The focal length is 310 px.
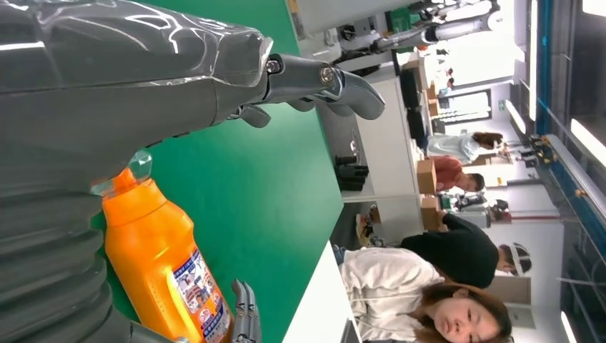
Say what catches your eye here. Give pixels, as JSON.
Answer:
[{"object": "bottle", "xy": [161, 265]}]

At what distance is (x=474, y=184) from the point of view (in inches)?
95.45
